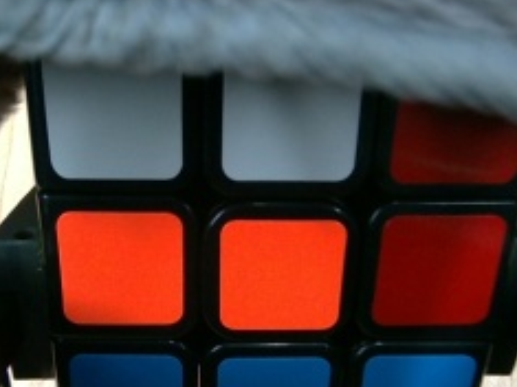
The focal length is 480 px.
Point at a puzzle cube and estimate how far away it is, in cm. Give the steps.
Pixel: (278, 267)
Endpoints: (45, 255), (502, 282)
Span in the image = sqrt((502 - 45)^2 + (282 - 255)^2) = 458 px
Real span ≈ 6.3 cm
Depth = focal length * real span / span in the image = 480 * 6.3 / 458 = 6.6 cm
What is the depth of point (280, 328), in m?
0.067
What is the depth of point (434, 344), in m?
0.068
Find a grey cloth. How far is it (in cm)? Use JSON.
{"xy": [212, 12], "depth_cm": 5.7}
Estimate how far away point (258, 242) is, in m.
0.063
